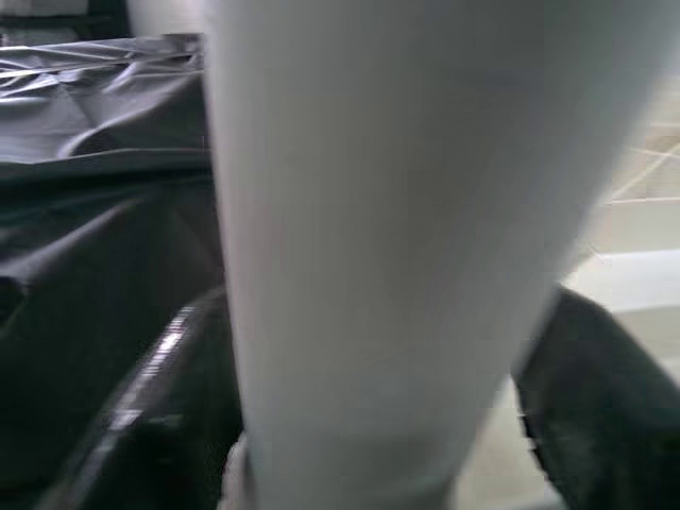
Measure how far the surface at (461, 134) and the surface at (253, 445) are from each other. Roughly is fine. approx. 0.06 metres
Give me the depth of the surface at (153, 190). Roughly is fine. approx. 0.24 metres
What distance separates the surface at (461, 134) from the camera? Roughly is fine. approx. 0.04 metres
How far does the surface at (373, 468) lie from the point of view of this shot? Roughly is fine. approx. 0.06 metres
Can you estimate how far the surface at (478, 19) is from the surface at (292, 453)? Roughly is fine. approx. 0.06 metres
